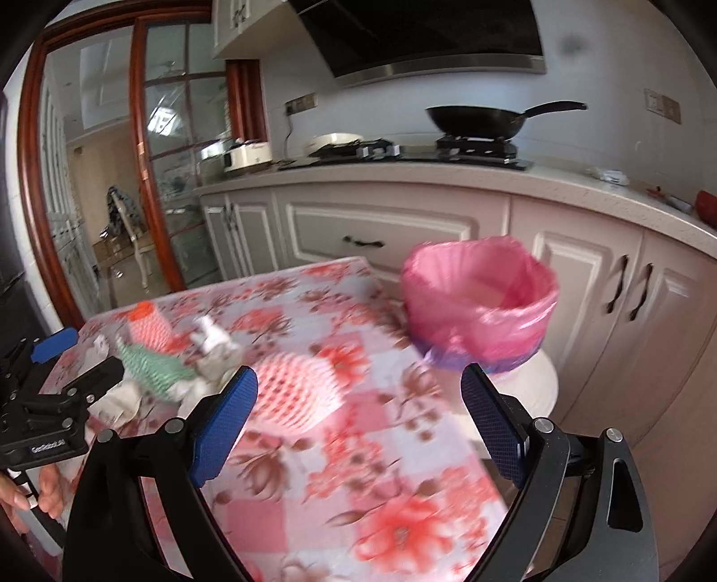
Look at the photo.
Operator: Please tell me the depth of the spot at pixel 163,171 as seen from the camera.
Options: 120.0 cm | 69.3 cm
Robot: 120.0 cm
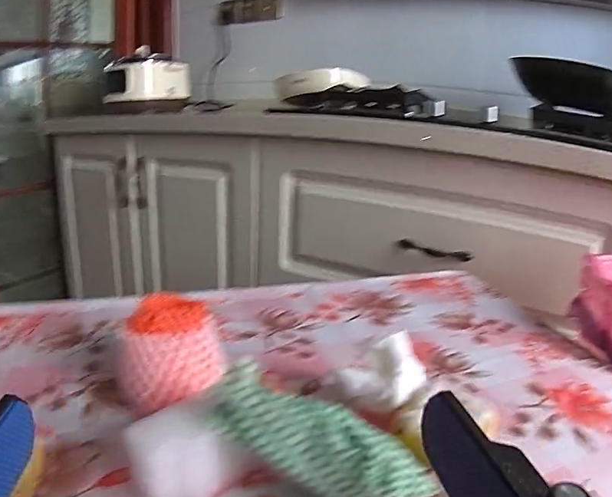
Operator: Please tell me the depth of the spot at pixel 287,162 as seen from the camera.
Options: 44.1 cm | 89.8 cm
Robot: 89.8 cm
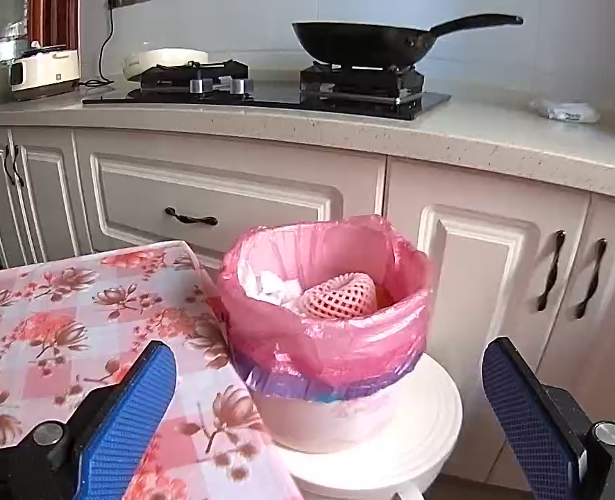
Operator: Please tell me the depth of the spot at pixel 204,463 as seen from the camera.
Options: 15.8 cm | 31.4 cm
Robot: 31.4 cm
